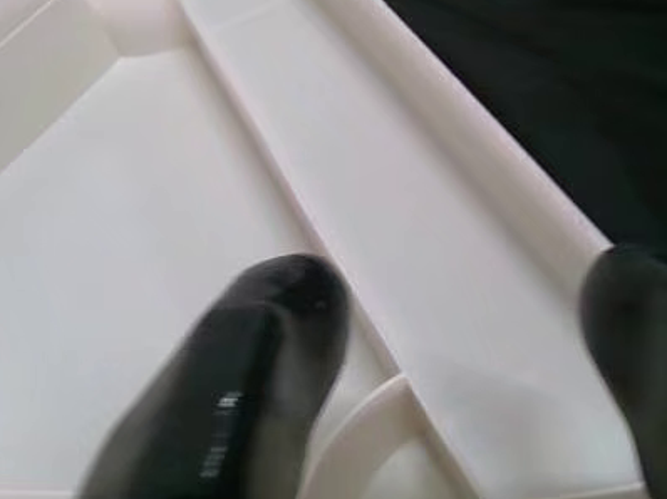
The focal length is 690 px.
Query: Give me the depth of the point at 341,49. Measure in mm. Number only.
Result: 215
Query: How far off is the point at 282,82 from whoever took this picture, in mm? Number only.
Result: 210
Query: Give me the range from the camera to the point at 374,99. Measure in mm. Number only.
Result: 198
Query: How far does the point at 411,287 lie from the point of view of this shot, in mm? Number only.
Result: 151
Query: Need the closer of the point at 607,375 and the point at 570,148 to the camera.
Result: point at 607,375
Query: How far back from the lens is the point at 354,186, in mm? Number only.
Result: 176
